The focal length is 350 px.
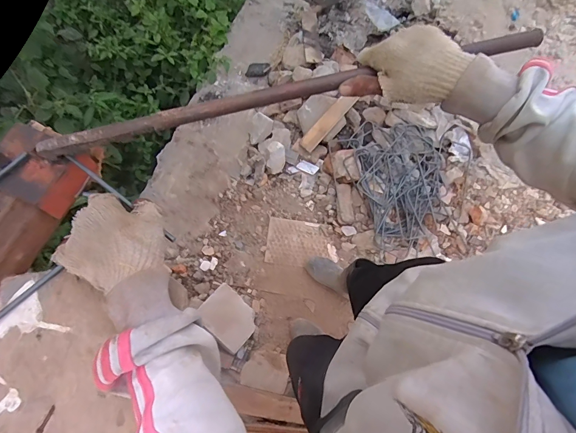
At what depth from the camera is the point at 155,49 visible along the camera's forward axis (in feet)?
5.79

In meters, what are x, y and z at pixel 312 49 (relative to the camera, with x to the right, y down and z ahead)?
(0.116, -0.785, 1.655)

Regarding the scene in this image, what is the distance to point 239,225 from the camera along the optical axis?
1.48m

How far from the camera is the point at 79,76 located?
1763 millimetres

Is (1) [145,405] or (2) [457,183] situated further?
(2) [457,183]

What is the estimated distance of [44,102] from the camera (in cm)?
134.2

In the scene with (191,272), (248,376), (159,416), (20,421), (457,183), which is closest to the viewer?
(159,416)

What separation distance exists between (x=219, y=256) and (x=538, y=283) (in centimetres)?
126.5

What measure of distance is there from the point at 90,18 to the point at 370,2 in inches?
53.74

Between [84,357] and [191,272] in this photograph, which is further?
[191,272]

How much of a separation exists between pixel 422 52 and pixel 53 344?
50.9 cm

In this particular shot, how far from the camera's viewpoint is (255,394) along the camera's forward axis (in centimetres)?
102.0

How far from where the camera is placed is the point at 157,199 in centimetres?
152.2

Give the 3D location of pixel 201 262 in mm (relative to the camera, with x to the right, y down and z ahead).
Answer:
(-340, 180, 1381)

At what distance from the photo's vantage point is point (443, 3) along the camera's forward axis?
1937 millimetres

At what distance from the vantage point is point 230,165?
1581mm

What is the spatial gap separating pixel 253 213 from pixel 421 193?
2.345ft

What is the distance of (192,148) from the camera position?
1539 millimetres

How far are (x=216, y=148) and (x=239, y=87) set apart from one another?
1.257ft

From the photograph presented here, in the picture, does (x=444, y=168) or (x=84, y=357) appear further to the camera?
(x=444, y=168)

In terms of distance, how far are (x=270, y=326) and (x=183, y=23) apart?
184.5 centimetres

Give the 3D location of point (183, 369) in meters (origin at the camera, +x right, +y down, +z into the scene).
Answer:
(-0.092, 0.134, 0.309)

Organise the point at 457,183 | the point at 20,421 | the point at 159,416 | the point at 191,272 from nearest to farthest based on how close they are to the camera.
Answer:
the point at 159,416 < the point at 20,421 < the point at 191,272 < the point at 457,183
